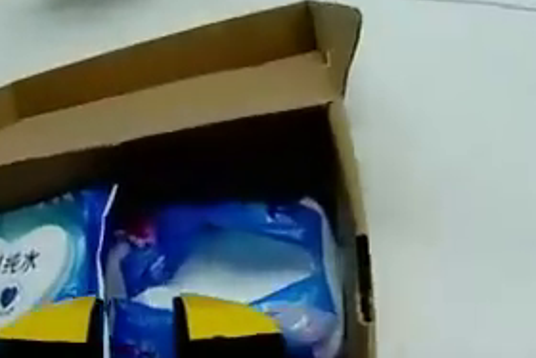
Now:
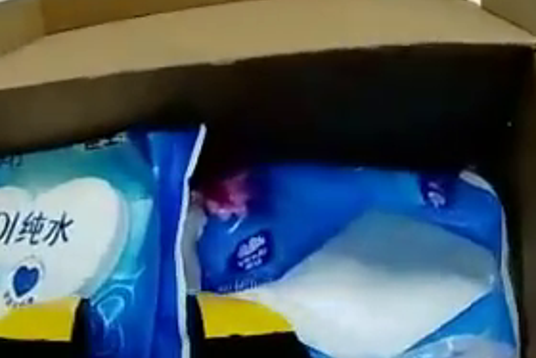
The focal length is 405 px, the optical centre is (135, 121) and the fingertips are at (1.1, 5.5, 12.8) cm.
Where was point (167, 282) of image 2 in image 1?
[93, 290]
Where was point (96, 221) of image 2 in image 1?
[53, 253]
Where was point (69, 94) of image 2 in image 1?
[33, 168]
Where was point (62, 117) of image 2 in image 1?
[28, 184]
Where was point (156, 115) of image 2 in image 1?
[90, 179]
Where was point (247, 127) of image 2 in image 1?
[153, 181]
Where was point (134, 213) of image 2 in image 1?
[78, 246]
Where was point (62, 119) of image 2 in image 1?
[28, 186]
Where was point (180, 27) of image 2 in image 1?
[110, 112]
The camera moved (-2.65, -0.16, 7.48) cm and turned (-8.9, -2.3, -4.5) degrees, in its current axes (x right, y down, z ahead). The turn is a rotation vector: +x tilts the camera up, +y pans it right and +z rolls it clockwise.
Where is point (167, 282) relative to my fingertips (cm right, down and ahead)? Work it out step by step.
In image 1: (93, 290)
Lens distortion: noticeable, but triangulation still works here
Without the rotation = (93, 290) rotated by (8.9, 2.3, 4.5) degrees = (101, 217)
Parallax in x = 101 - 167 = -66 px
Pixels from centre = 101 - 135 = -34 px
Depth = (focal length × move right - pixels from centre × move ahead) / parallax = (405 × (-2.65) - (-34) × 7.48) / (-66) = (-1073.25 - (-254.32)) / (-66) = -818.93 / (-66) = 12.4 cm
Right of the camera ≈ 1.0 cm
Down from the camera ≈ 5.2 cm
Offset = (right, down, depth) - fingertips = (1.0, 5.2, 12.4) - (1.1, 5.5, 12.8) = (-0.1, -0.3, -0.4) cm
Between the fingers? yes
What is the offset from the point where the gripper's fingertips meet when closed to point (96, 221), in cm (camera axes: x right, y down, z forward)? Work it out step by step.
In image 1: (53, 253)
Lens distortion: too large to triangulate
Depth by eye ≈ 14.6 cm
Right of the camera = (x - centre x) × depth / focal length = (96 - 135) × 14.6 / 405 = -1.4 cm
Down from the camera = (y - centre y) × depth / focal length = (221 - 121) × 14.6 / 405 = 3.6 cm
Offset = (right, down, depth) - fingertips = (-1.4, 3.6, 14.6) - (1.1, 5.5, 12.8) = (-2.5, -1.9, 1.8) cm
Between the fingers? no
